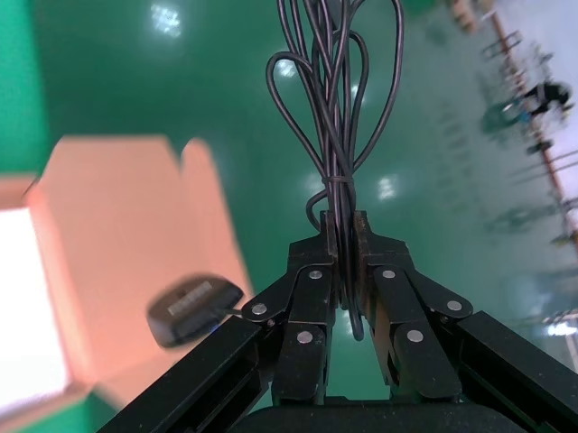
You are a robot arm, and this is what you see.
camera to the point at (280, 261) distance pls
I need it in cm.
75
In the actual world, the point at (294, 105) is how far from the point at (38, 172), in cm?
56
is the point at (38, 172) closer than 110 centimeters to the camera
yes
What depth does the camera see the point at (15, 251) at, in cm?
46
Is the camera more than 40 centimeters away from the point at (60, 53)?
yes
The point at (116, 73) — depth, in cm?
64
